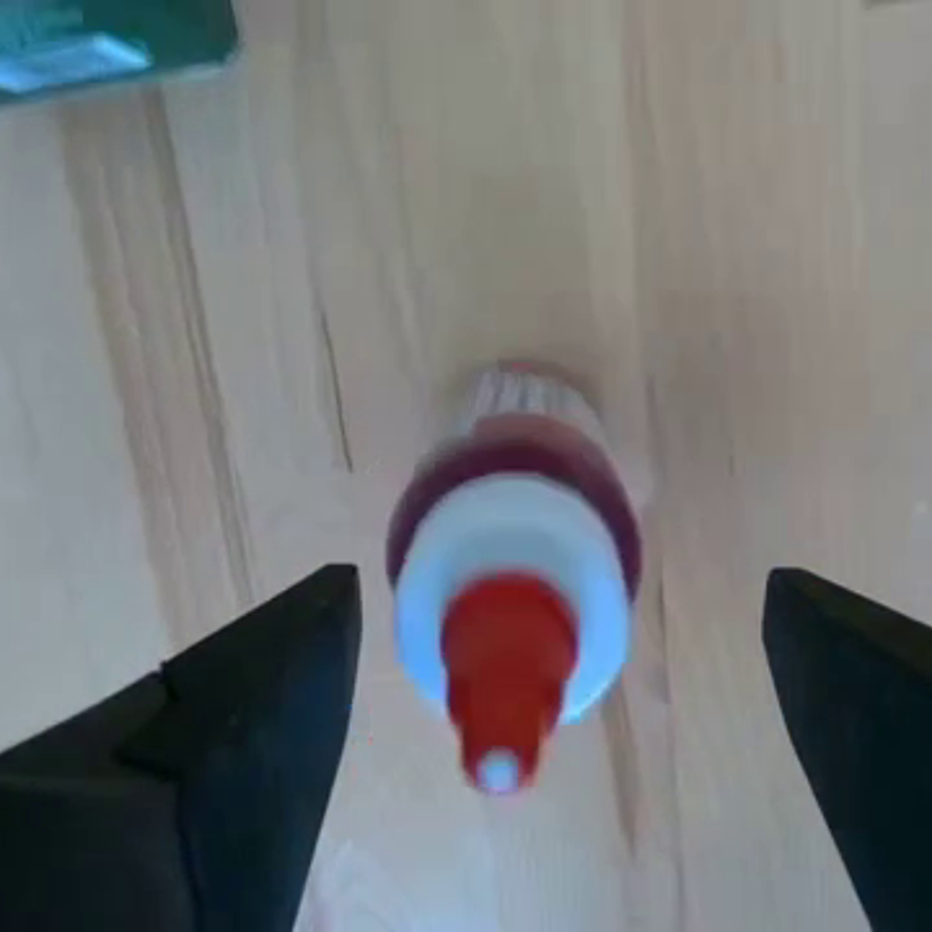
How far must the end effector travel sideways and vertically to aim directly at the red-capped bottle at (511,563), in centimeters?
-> left: 0.9 centimetres, up: 1.5 centimetres
